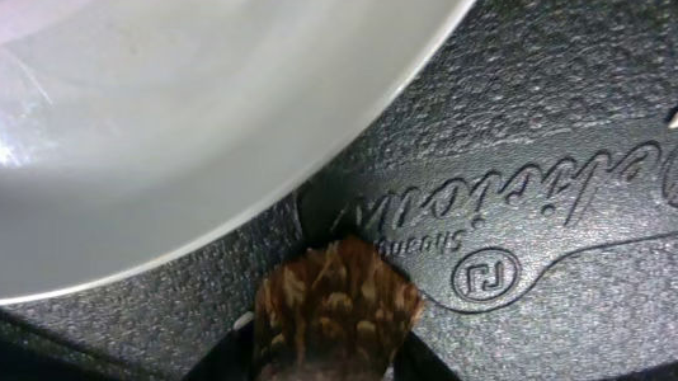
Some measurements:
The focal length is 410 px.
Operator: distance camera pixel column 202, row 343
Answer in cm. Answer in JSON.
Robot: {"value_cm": 9.7}
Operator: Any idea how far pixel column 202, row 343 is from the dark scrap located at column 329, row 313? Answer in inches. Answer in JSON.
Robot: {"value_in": 1.5}
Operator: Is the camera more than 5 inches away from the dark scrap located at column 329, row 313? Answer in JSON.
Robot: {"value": false}
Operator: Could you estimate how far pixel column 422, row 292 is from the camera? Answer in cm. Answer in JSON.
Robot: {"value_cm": 9.1}
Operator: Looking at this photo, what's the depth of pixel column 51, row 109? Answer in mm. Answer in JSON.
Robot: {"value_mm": 73}
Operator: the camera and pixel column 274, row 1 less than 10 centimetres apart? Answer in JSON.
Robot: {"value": true}
